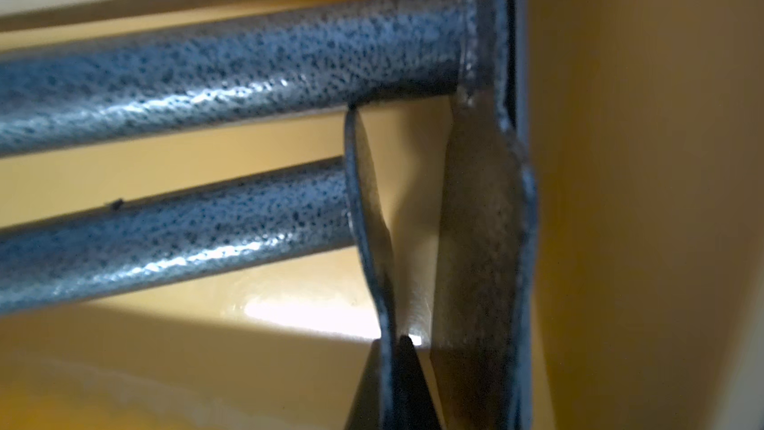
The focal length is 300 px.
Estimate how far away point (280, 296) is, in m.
0.133
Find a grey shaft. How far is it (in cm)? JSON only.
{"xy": [228, 225], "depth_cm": 7.7}
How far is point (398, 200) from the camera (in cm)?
11.7
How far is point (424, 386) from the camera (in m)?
0.080
